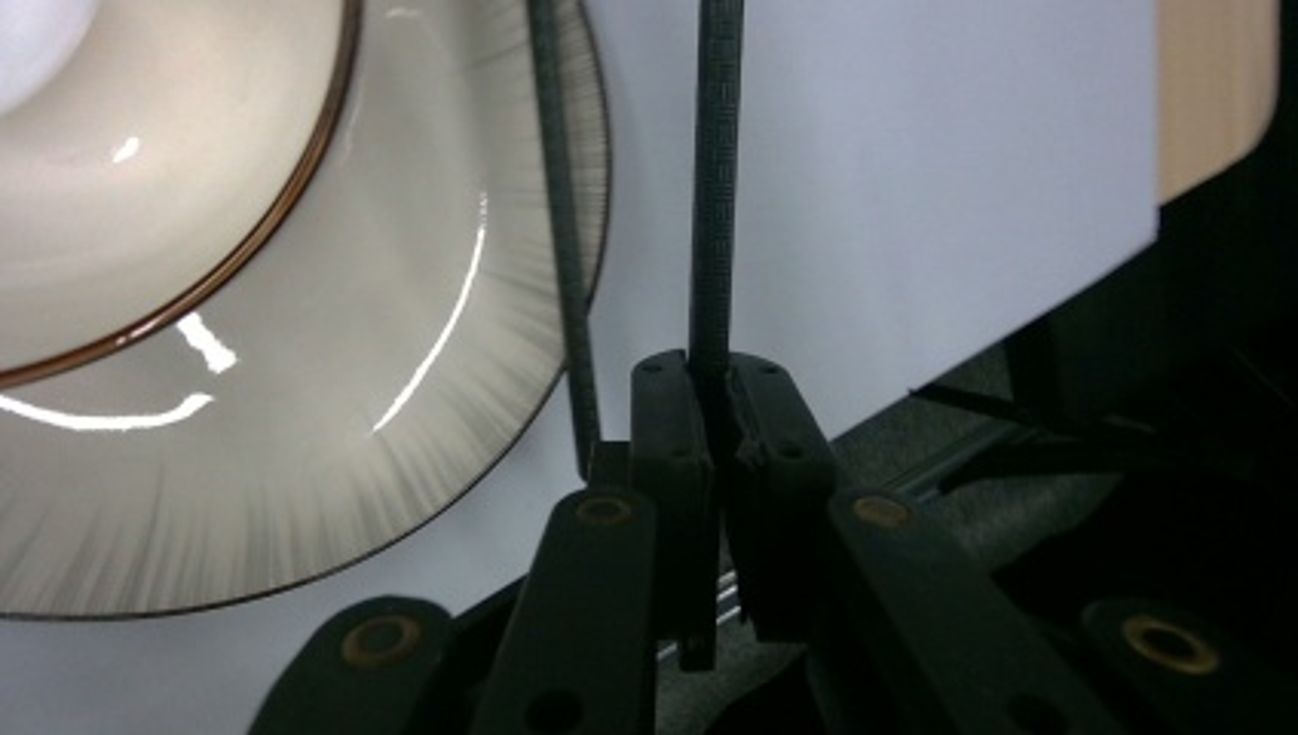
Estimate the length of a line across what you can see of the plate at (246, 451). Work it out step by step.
Physical size ≈ 13.8 cm
Opposite edges: (74, 617), (534, 121)
Size in pixels = √((534 − 74)² + (617 − 121)²) = 676 px
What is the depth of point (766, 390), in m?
0.092
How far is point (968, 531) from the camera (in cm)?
115.8
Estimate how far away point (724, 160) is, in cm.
8.6
